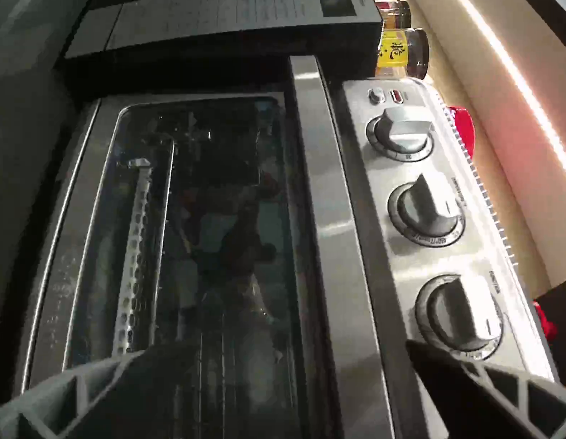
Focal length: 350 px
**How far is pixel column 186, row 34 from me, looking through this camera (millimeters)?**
I'd say 301 millimeters.

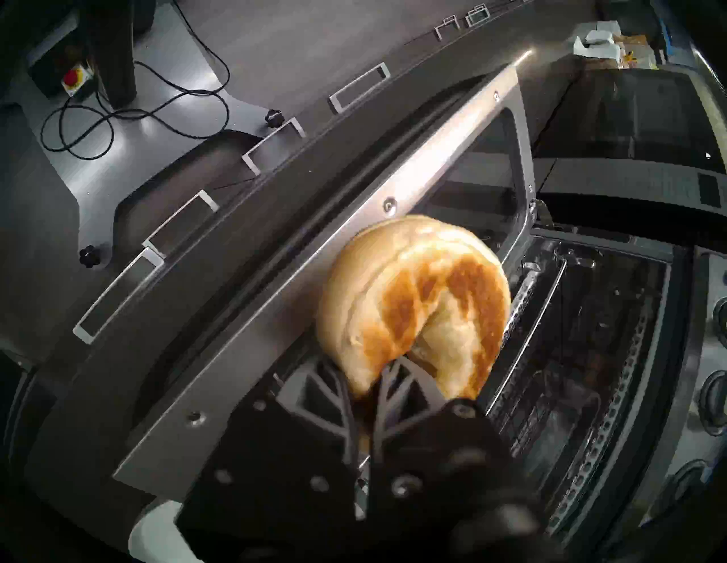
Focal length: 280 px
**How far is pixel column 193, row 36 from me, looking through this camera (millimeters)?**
I'd say 728 millimeters.

